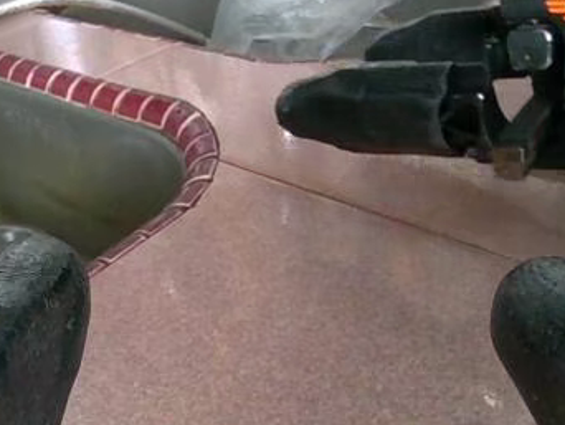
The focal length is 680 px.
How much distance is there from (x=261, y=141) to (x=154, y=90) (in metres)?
0.093

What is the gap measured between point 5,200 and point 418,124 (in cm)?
36.0

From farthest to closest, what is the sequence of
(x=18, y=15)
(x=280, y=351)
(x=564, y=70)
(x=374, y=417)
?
(x=18, y=15) → (x=564, y=70) → (x=280, y=351) → (x=374, y=417)

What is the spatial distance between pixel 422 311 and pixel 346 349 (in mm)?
28

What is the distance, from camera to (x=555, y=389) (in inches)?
3.48

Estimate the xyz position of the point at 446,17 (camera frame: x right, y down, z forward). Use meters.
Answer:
(0.055, -0.066, 0.230)

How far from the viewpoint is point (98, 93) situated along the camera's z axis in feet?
1.212

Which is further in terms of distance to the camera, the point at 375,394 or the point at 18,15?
the point at 18,15

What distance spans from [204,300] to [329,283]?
0.040 meters

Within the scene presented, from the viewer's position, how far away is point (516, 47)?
0.214m

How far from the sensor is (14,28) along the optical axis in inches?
18.43

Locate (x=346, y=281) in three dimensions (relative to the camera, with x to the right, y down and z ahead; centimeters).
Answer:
(2.0, 2.2, 21.3)

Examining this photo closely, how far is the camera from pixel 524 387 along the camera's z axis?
0.317ft

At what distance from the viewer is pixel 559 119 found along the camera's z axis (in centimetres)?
21.9

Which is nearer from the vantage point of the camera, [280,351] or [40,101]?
[280,351]

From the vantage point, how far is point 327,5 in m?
0.638

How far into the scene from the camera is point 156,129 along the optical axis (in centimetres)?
34.1

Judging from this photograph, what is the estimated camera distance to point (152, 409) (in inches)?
6.77

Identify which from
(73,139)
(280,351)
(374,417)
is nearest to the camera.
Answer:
(374,417)

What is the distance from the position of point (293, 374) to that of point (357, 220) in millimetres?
77

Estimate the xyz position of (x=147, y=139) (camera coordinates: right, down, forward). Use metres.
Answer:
(-0.072, -0.038, 0.349)

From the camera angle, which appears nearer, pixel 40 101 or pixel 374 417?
pixel 374 417

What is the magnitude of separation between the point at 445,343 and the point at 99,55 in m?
0.306
